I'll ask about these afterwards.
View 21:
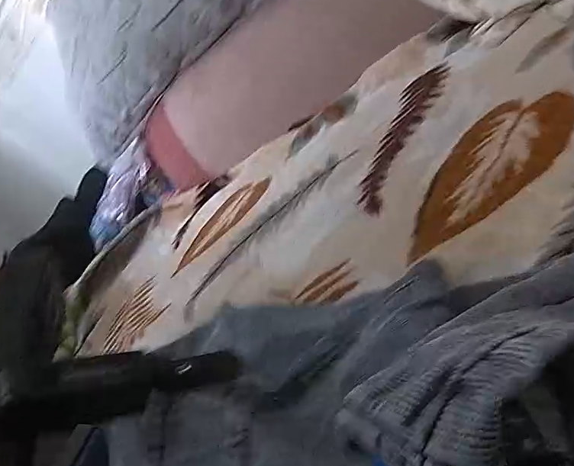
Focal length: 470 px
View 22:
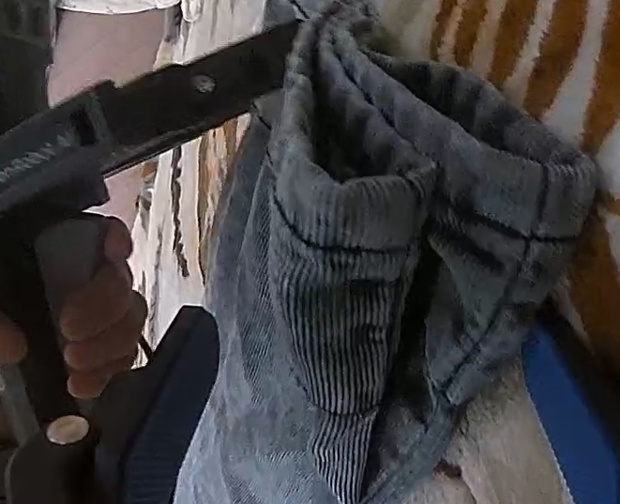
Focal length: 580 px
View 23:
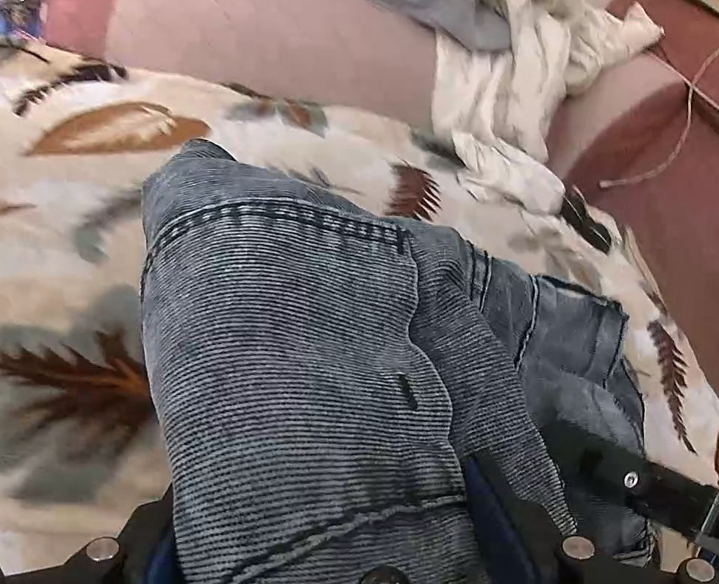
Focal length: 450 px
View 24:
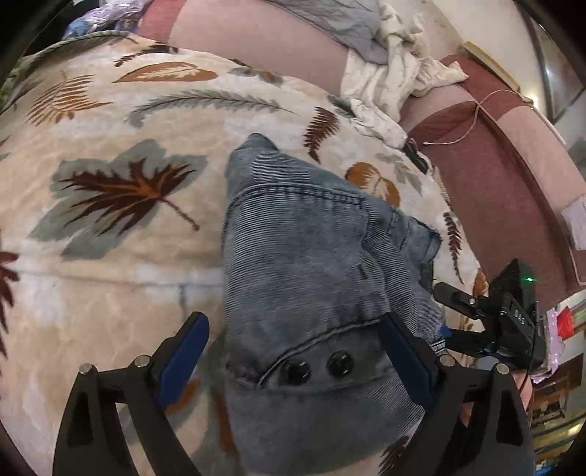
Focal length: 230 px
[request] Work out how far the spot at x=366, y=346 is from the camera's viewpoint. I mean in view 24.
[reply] 10.8 cm
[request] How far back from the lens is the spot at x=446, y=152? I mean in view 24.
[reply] 60.7 cm
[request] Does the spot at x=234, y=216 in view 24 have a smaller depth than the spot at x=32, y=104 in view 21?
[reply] yes
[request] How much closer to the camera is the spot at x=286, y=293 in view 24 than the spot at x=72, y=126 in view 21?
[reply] 97.6 cm
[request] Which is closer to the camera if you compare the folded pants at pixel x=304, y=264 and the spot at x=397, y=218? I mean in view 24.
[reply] the folded pants at pixel x=304, y=264
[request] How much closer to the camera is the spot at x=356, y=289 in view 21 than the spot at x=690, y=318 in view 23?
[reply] 26.9 cm
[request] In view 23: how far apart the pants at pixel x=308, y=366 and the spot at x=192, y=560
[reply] 5.0 cm
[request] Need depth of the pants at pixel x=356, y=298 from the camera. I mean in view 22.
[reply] 11.2 cm
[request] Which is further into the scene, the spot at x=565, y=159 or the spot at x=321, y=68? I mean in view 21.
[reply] the spot at x=321, y=68
